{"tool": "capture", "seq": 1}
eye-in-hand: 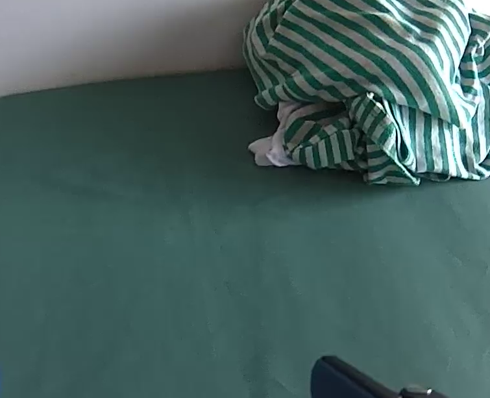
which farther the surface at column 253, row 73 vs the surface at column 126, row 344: The surface at column 253, row 73.
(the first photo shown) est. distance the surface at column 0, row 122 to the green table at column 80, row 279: 30.5 cm.
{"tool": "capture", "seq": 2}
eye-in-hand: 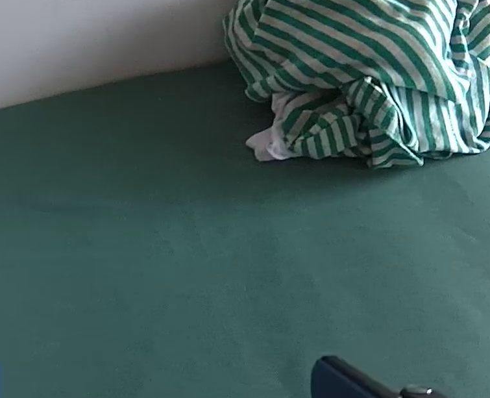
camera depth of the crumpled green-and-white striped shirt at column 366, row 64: 43.4 cm.
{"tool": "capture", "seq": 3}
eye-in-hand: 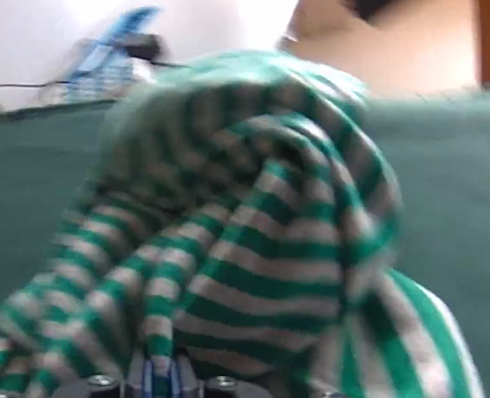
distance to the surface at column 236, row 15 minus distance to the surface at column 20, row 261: 51.0 cm.
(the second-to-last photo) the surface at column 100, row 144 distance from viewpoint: 50.0 cm.
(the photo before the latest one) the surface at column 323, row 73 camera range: 45.7 cm.
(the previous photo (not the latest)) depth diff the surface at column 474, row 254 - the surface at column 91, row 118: -16.8 cm.
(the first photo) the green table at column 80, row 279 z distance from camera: 36.6 cm.
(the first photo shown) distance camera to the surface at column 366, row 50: 44.8 cm.
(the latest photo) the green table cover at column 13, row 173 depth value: 42.3 cm.
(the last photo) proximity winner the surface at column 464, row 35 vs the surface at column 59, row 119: The surface at column 59, row 119.
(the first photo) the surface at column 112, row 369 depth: 30.4 cm.
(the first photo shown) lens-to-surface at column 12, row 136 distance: 52.4 cm.
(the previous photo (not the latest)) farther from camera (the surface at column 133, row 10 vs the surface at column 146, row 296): The surface at column 133, row 10.
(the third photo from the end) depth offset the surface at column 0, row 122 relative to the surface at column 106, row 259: 16.9 cm.
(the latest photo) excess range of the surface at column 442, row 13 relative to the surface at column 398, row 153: 169.0 cm.
